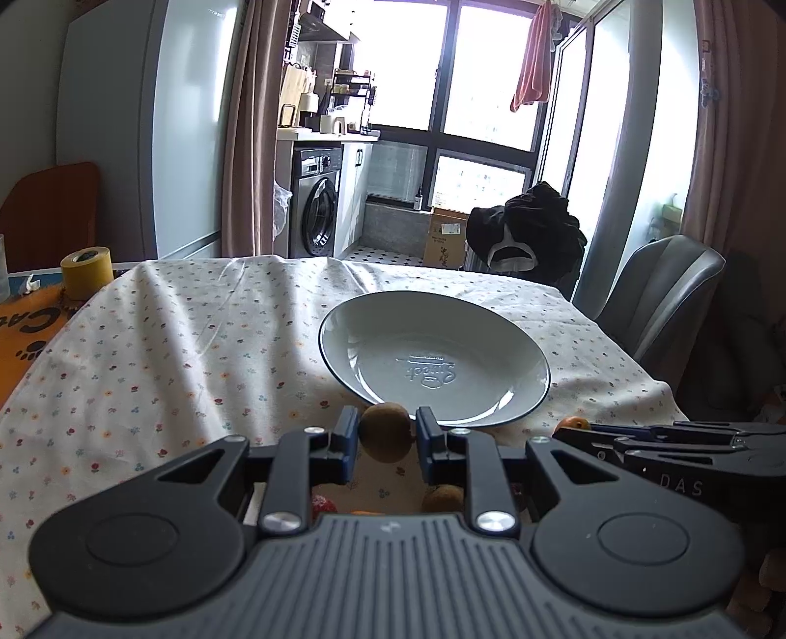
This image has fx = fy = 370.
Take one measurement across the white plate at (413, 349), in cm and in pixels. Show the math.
Real size: about 20.4 cm
Opposite edges: (322, 323), (547, 391)
Apparent size = sqrt((547 - 322)^2 + (391 - 323)^2) = 235 px
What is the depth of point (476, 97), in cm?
236.3
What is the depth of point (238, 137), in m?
1.04
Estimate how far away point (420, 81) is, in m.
2.43
